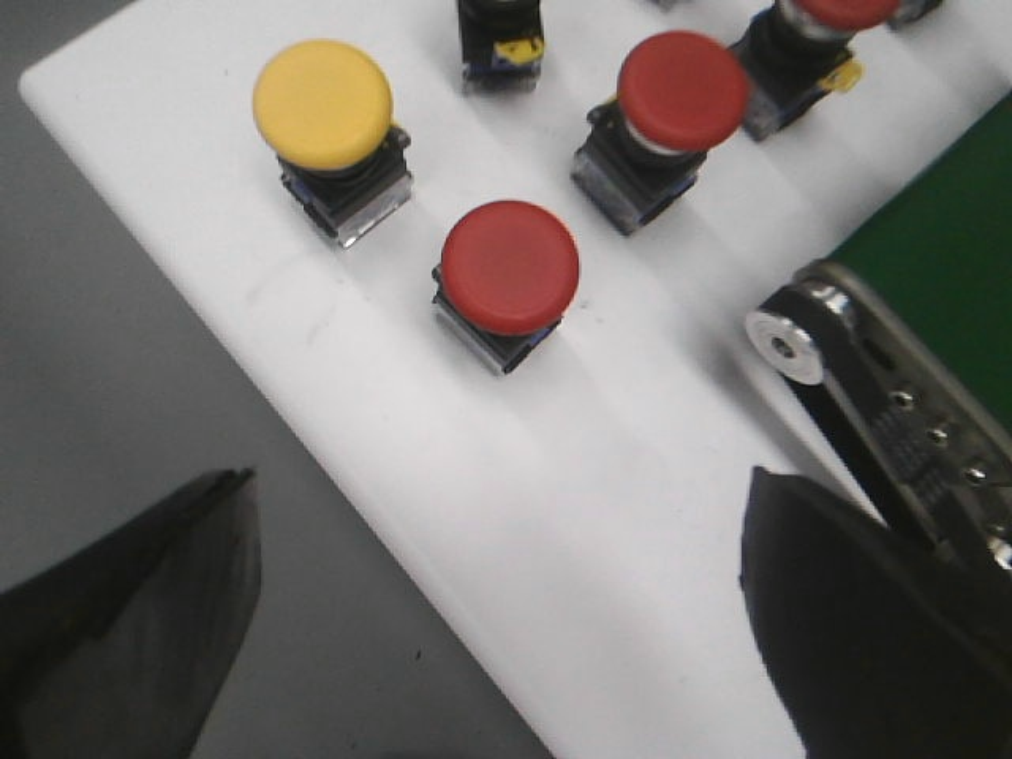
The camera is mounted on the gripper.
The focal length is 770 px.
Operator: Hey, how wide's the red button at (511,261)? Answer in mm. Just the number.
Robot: 37
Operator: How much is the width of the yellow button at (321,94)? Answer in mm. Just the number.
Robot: 37
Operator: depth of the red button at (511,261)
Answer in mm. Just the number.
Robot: 209
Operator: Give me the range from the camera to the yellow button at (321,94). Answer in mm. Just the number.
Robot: 212
